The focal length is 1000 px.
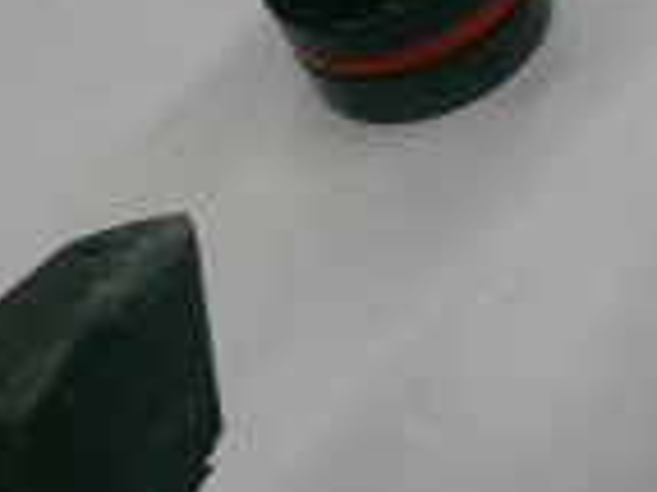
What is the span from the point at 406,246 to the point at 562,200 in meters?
0.03

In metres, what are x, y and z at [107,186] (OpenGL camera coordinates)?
(-0.044, 0.012, -0.223)

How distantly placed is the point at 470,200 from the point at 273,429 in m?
0.05

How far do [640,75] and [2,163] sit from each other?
0.14 meters

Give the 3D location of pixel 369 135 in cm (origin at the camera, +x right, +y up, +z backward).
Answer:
(0.9, 2.1, -20.0)

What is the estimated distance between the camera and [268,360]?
6.85 inches

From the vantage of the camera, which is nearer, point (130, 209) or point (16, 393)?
point (16, 393)

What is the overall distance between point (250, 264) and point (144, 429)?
3.91 inches

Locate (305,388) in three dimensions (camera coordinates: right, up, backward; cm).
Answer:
(-0.3, -2.4, -16.7)

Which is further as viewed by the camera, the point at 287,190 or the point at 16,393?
the point at 287,190

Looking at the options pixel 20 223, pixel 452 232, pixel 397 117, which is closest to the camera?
pixel 452 232

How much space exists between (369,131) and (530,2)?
0.04 m

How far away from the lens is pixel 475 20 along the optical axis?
18.3cm

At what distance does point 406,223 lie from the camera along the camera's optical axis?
0.18 metres

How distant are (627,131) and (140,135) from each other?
0.11m

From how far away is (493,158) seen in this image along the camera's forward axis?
0.18 metres

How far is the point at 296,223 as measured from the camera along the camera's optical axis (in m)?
0.19

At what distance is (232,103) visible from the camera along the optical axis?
0.735ft

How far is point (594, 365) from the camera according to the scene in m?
0.15

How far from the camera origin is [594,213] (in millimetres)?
164

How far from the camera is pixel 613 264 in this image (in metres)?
0.16

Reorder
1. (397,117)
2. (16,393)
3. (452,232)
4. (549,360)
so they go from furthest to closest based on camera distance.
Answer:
(397,117), (452,232), (549,360), (16,393)
